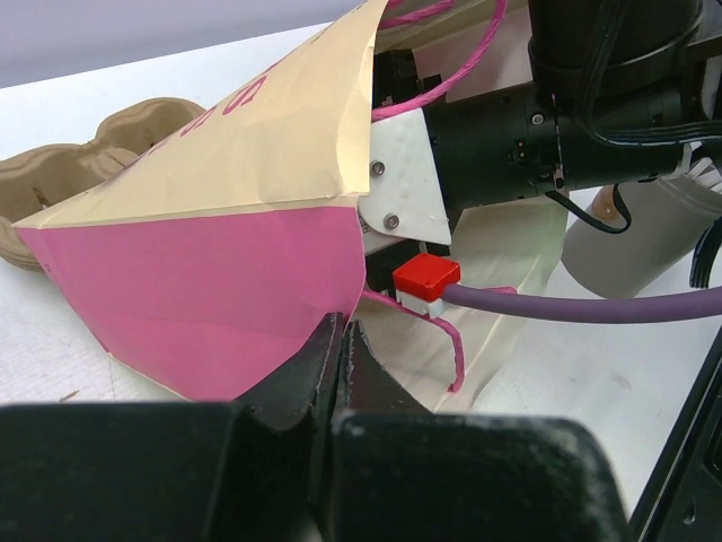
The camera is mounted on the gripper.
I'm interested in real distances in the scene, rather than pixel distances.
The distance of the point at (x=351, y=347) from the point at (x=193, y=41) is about 633 millimetres.
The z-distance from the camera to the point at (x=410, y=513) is 29 millimetres.
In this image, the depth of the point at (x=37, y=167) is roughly 340 millimetres.
